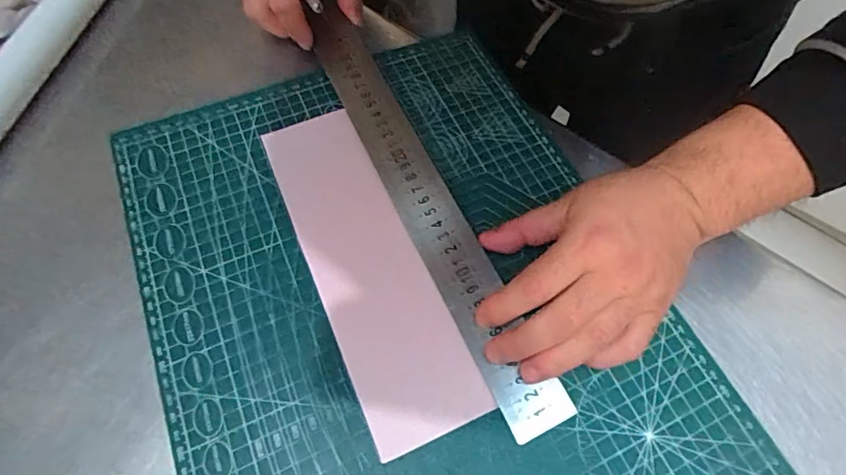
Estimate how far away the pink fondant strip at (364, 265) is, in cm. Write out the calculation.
Opposite edges: (284, 128), (439, 437)
Real size ~ 22.6 cm
Apparent size = sqrt((439 - 284)**2 + (437 - 128)**2) = 346 px
Focal length ~ 510 px
Depth = focal length * real size / apparent size = 510 * 22.6 / 346 = 33.3 cm
